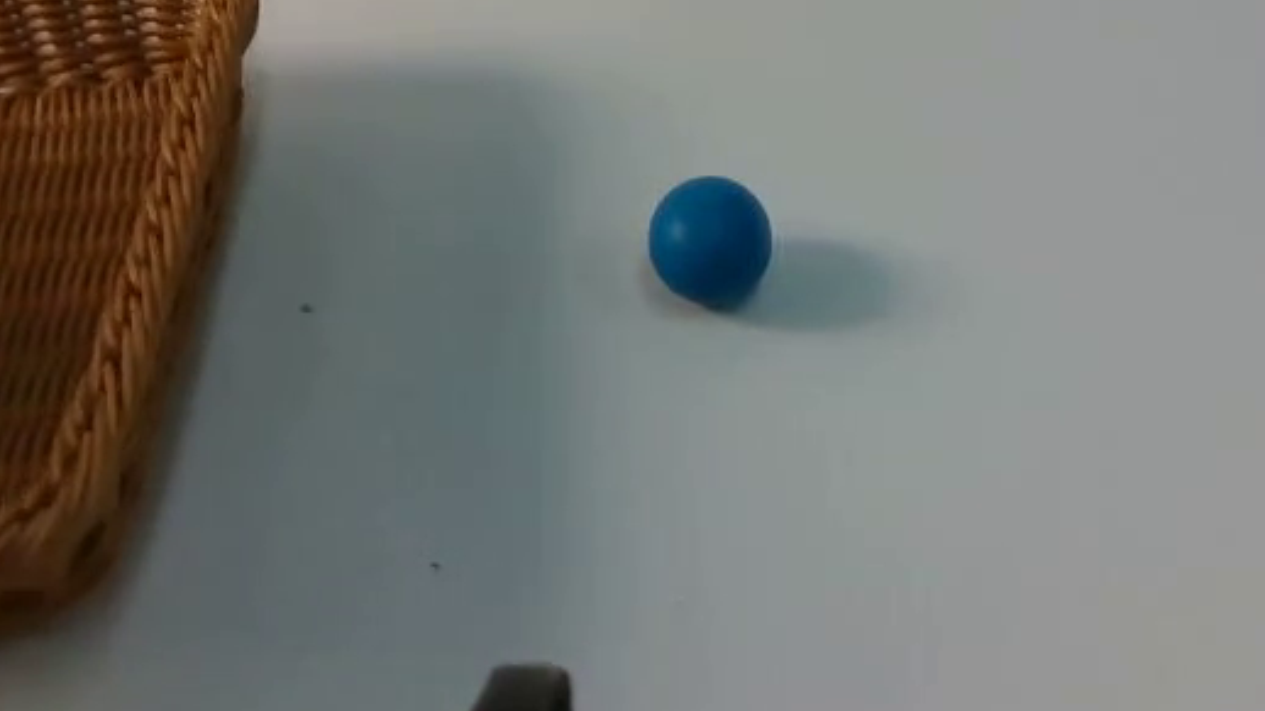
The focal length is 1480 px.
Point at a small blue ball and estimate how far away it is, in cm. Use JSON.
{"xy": [709, 235], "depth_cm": 48.9}
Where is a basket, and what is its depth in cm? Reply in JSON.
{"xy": [20, 235], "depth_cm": 54.0}
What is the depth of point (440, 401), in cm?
49.5
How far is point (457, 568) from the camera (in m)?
0.45
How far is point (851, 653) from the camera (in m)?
0.43
